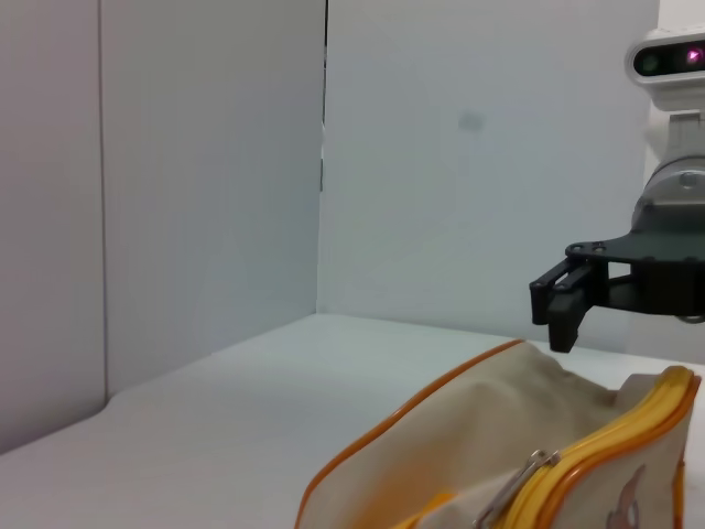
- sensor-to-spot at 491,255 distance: 835 mm
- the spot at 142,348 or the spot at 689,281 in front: The spot at 689,281
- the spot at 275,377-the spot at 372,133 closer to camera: The spot at 275,377
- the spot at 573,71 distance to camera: 780 mm
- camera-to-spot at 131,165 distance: 571 mm
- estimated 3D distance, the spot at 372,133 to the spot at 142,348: 423 mm
